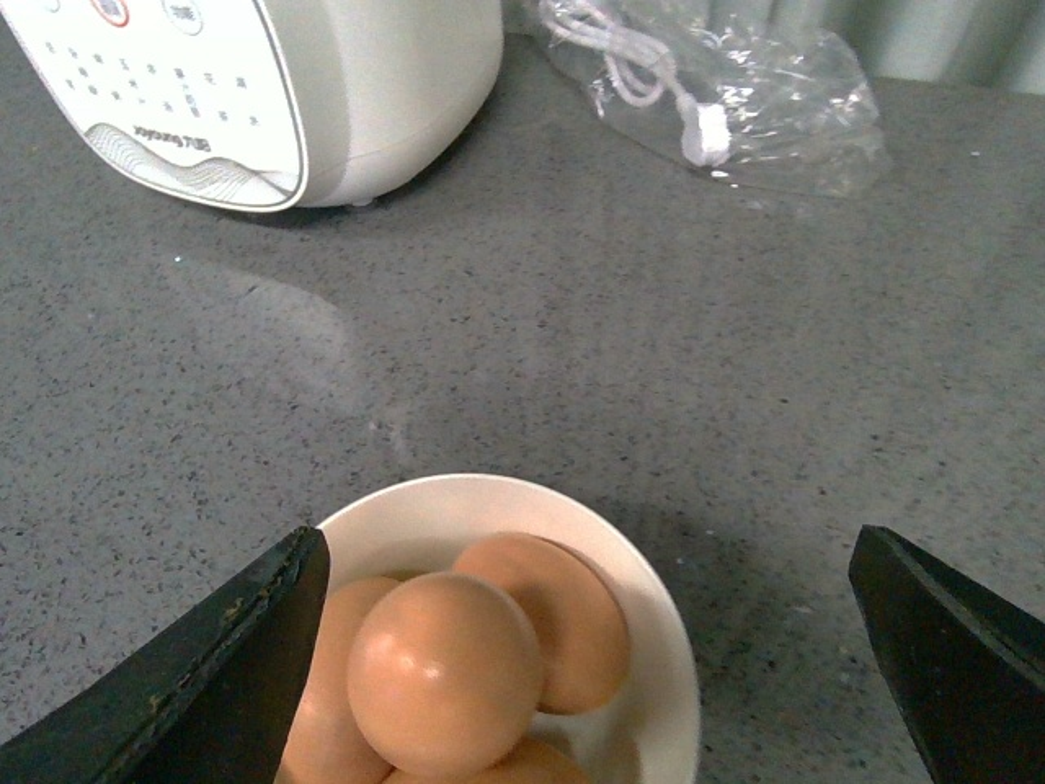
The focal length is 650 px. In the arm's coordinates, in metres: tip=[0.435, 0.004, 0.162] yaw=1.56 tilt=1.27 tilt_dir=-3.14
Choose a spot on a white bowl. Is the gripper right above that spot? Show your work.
White bowl: pixel (490, 498)
Where the gripper would land: (567, 739)
Error right in the image ≈ -0.021 m
Error up in the image ≈ 0.058 m
Image right, in the arm's axes = (cos(yaw), sin(yaw)) = (cos(1.56), sin(1.56)) = (0.011, 1.000)
Image up, in the arm's axes = (-sin(yaw), cos(yaw)) = (-1.000, 0.011)
Move = error right · image right + error up · image up = -0.021 · (0.011, 1.000) + 0.058 · (-1.000, 0.011) = (-0.058, -0.020) m
Goal = tip + move = (0.435, 0.004) + (-0.058, -0.020) = (0.377, -0.016) m
Length of the move = √((-0.058)² + (-0.020)²) = 0.061 m
Lined up (within 0.02 m)? 0.061 ≥ 0.02, so no
